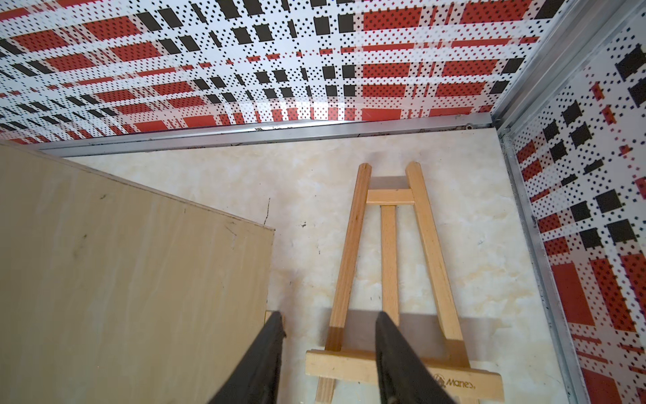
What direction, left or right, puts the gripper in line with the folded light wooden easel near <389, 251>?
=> Right
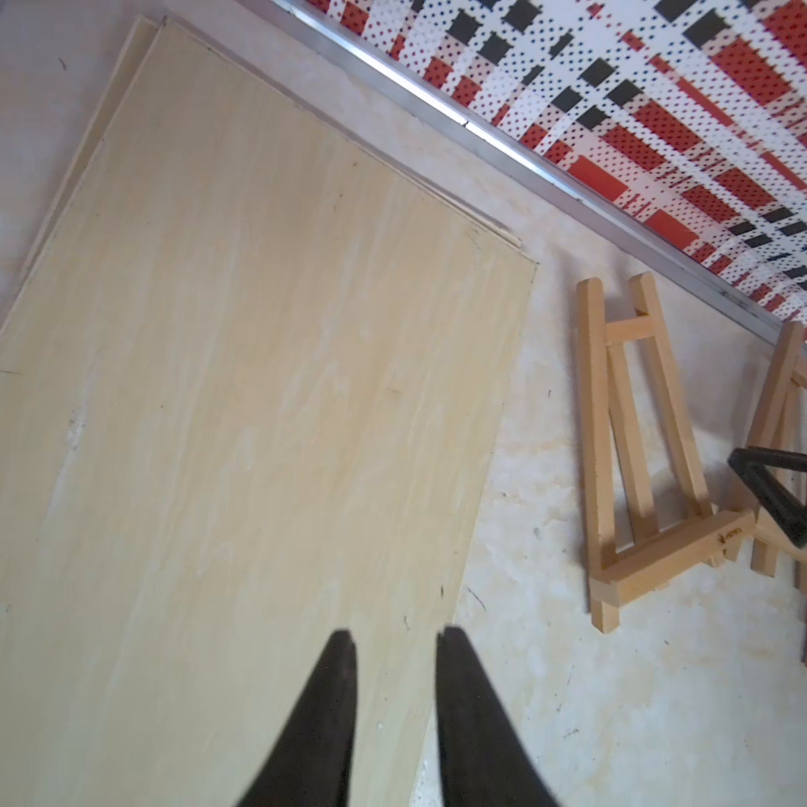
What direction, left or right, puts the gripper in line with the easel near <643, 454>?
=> Right
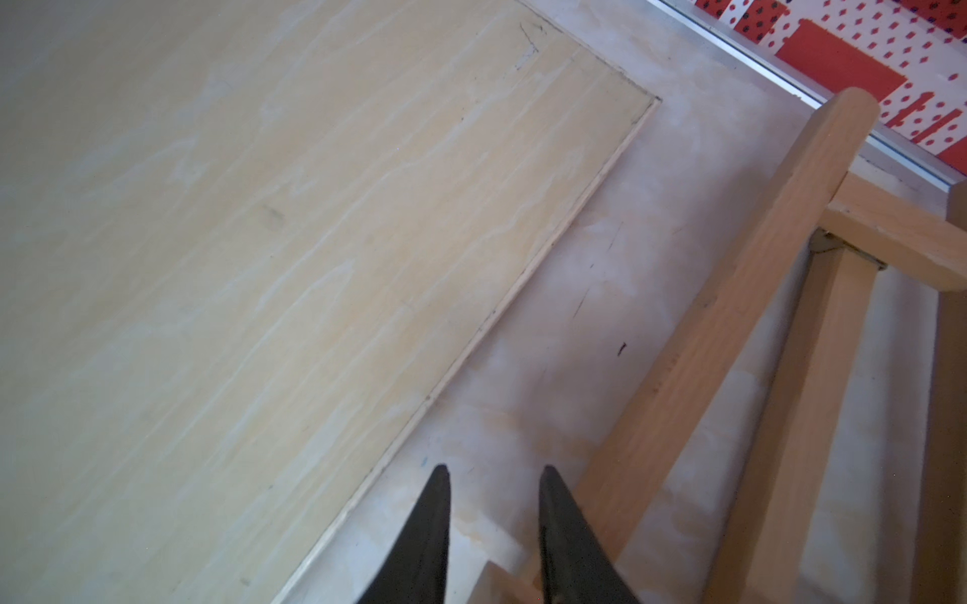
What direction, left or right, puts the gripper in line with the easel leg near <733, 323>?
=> Right
